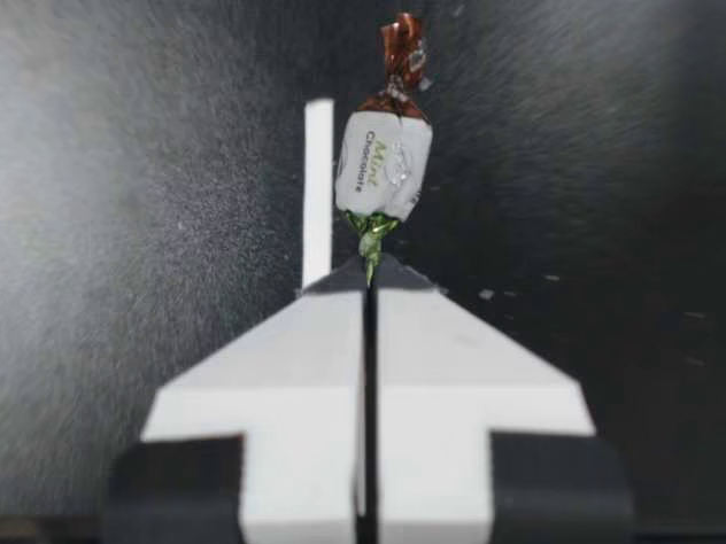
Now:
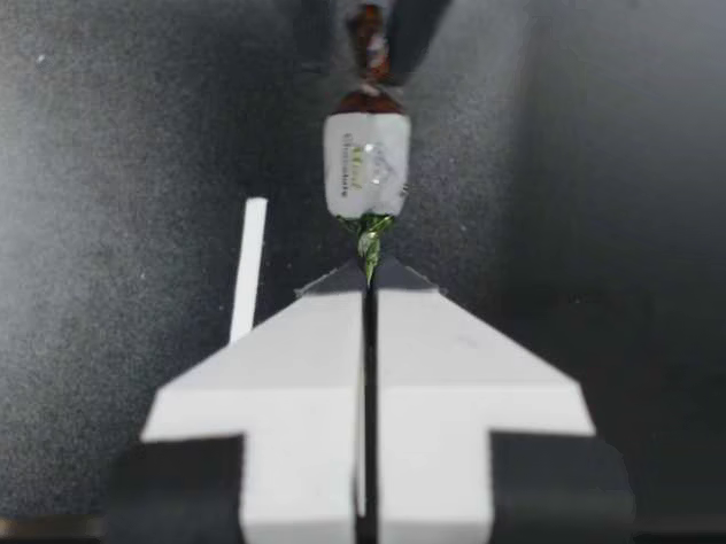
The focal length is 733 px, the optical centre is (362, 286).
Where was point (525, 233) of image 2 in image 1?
[702, 108]
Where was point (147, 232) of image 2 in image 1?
[178, 166]
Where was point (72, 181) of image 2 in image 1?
[73, 109]
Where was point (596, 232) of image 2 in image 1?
out of view
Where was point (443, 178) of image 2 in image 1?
[577, 42]
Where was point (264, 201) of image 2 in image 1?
[329, 105]
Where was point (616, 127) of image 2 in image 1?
out of view
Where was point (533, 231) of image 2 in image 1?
[713, 103]
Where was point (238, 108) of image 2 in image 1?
out of view
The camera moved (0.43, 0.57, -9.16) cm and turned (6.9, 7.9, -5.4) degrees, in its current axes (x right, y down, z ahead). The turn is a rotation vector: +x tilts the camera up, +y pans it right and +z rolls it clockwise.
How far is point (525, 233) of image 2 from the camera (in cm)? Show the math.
Same point in image 1: (702, 108)
Lens distortion: small
Corrected for the turn = (702, 108) rotated by (-6.9, -7.9, 5.4) degrees = (591, 232)
Shift in x = 591 - 525 = 66 px
Pixels from centre = 591 - 362 = 229 px
Depth = (focal length · move right - pixels from centre · move ahead) / shift = (733 · 0.43 - 229 · (-9.16)) / 66 = (315.19 - (-2097.64)) / 66 = 2412.83 / 66 = 36.6 cm
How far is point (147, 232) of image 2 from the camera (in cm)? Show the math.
Same point in image 1: (178, 166)
Lens distortion: small
Corrected for the turn = (178, 166) rotated by (-6.9, -7.9, 5.4) degrees = (78, 230)
Shift in x = 78 - 147 = -69 px
Pixels from centre = 78 - 362 = -284 px
Depth = (focal length · move right - pixels from centre · move ahead) / shift = (733 · 0.43 - (-284) · (-9.16)) / (-69) = (315.19 - 2601.44) / (-69) = -2286.25 / (-69) = 33.1 cm
